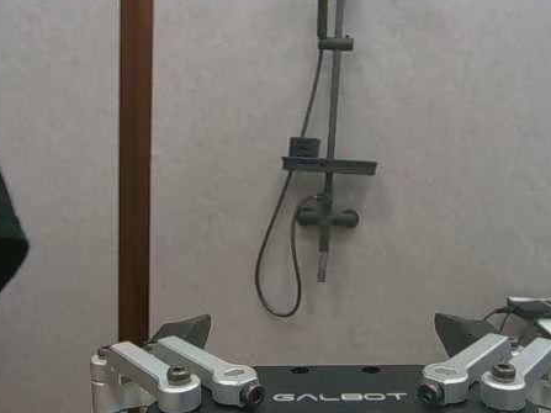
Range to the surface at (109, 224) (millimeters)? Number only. 1655
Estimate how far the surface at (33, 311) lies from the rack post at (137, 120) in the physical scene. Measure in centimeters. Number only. 125.7
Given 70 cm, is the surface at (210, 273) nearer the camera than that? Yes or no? No.
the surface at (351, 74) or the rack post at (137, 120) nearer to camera rack post at (137, 120)
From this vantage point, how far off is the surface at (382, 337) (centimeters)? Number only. 155.3
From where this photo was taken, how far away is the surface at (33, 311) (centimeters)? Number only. 172.8
